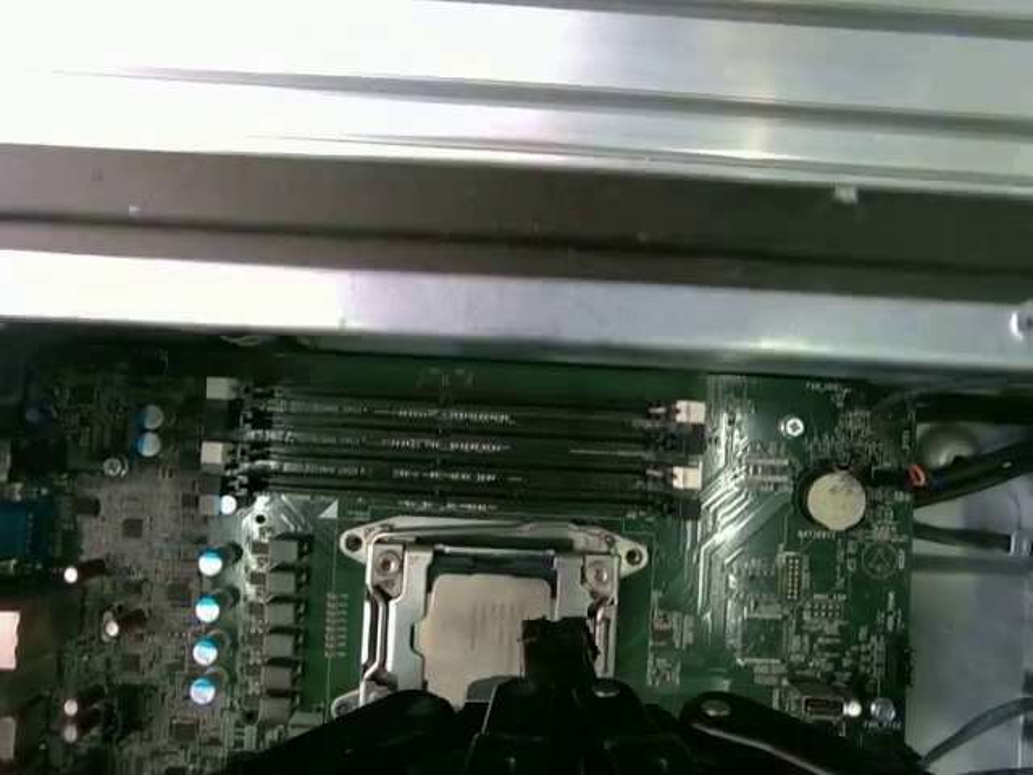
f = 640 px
Exceeds 1 centimetre in width: the coin battery at (835, 498)? (Y/N)

Y

